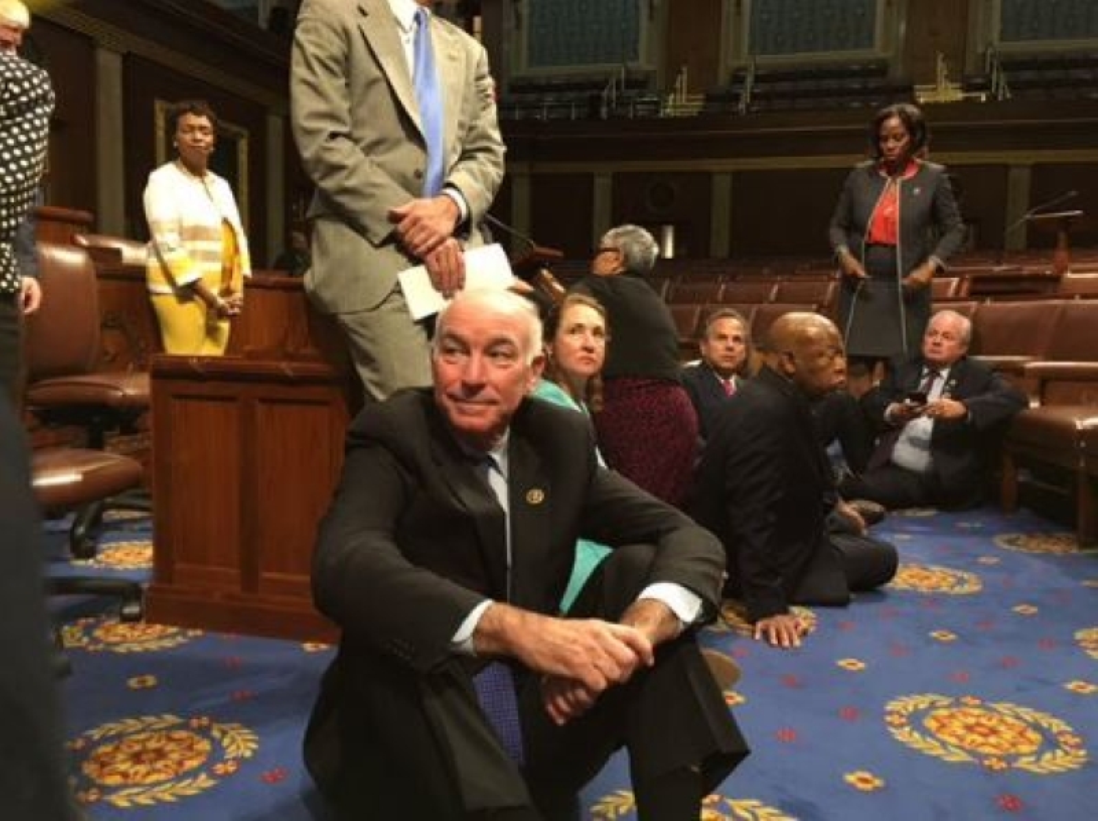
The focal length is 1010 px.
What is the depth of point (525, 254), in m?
3.011
